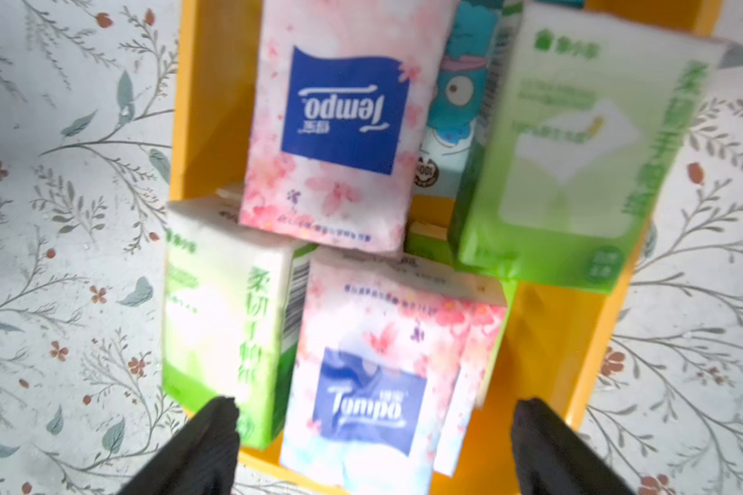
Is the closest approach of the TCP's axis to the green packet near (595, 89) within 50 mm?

No

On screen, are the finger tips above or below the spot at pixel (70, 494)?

The finger tips appear above the spot at pixel (70, 494) in the camera image.

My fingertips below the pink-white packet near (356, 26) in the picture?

Yes.

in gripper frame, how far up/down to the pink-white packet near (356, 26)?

Shift 82 mm up.

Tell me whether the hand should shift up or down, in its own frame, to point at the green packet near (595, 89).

It's up in the gripper's frame.

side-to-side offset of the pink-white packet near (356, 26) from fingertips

Should be 7 mm left.

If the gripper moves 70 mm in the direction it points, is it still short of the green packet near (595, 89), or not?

No

